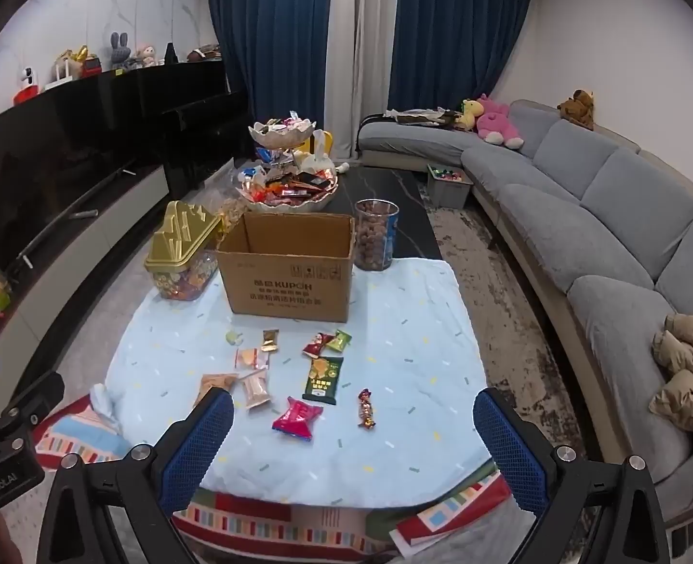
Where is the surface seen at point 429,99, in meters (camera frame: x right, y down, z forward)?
(0.762, -1.729, 2.345)

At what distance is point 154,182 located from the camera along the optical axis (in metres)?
1.510

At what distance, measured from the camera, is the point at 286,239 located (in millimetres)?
615

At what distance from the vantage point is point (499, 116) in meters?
1.986

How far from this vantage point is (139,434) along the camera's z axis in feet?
1.149

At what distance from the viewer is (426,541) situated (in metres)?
0.230

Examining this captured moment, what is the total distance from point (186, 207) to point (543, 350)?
1.292 m

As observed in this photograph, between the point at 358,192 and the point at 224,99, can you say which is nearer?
the point at 358,192

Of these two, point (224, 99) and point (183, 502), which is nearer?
point (183, 502)

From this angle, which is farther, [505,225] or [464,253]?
[464,253]

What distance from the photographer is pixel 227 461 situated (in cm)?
34.2

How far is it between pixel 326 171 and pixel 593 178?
1557 mm

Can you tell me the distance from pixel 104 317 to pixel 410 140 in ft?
6.989

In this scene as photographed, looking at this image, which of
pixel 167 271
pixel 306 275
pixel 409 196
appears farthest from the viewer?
pixel 409 196

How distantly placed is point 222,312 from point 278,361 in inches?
6.99

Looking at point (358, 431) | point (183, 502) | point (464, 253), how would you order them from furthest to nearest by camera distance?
point (464, 253), point (358, 431), point (183, 502)

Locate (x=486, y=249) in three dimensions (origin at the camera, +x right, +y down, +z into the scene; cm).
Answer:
(77.2, -19.1, 152.1)

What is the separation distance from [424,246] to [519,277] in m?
0.864

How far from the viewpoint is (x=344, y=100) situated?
2336 mm

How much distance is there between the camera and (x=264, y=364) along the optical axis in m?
0.480

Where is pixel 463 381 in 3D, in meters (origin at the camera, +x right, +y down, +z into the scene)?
(0.199, 0.167, 0.457)

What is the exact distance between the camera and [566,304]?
0.821 m

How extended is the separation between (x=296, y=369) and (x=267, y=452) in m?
0.151
